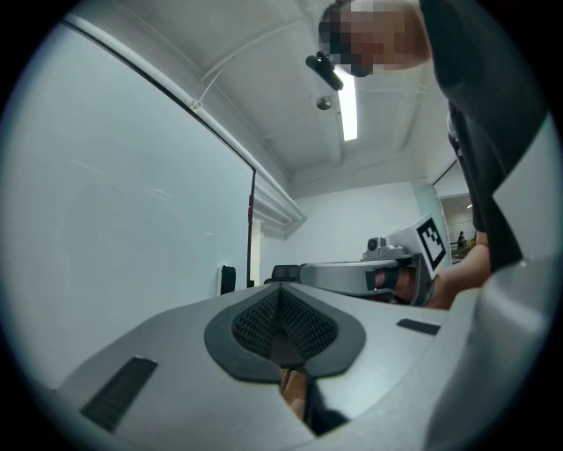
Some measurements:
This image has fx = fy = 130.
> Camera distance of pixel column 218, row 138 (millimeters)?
462 millimeters
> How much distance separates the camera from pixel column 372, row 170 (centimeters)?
260.2 centimeters
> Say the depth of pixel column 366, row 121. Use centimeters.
194.6 centimeters
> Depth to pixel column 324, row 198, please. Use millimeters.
2992 millimeters
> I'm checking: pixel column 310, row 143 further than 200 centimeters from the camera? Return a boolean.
true
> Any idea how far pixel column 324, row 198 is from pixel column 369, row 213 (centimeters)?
106.3 centimeters
